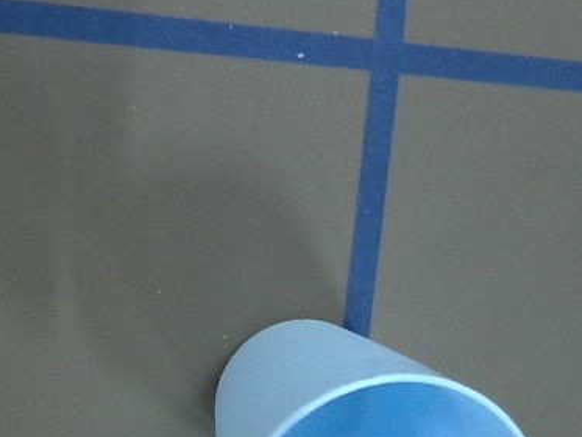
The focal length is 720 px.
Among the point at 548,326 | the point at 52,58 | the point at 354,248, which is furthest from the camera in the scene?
the point at 548,326

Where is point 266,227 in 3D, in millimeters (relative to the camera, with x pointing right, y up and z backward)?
(-8, -3, -236)

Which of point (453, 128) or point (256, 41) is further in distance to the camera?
point (453, 128)

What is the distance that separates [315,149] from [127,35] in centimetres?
6.9

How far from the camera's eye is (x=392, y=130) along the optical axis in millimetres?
242

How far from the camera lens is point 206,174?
22.8 centimetres

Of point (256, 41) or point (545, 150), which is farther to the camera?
point (545, 150)

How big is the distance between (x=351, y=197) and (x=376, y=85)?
0.04 metres

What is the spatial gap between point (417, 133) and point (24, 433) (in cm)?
16.1

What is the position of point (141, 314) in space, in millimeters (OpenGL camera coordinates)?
(-48, -31, -230)

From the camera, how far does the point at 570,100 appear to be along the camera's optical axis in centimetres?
25.6

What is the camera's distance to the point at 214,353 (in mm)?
238

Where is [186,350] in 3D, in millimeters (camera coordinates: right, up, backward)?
(-34, -43, -235)

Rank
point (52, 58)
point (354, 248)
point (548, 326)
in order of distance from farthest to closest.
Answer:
point (548, 326) > point (354, 248) > point (52, 58)

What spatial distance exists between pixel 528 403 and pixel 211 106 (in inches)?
6.17

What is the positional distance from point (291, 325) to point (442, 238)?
0.199ft

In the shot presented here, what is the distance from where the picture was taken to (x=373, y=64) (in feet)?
0.78

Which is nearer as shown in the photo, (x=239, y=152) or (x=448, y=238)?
(x=239, y=152)

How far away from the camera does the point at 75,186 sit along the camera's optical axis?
0.22 metres

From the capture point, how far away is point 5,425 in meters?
0.22

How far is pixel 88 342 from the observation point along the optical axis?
226 millimetres

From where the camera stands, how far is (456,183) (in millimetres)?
250

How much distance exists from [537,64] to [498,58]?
14 mm
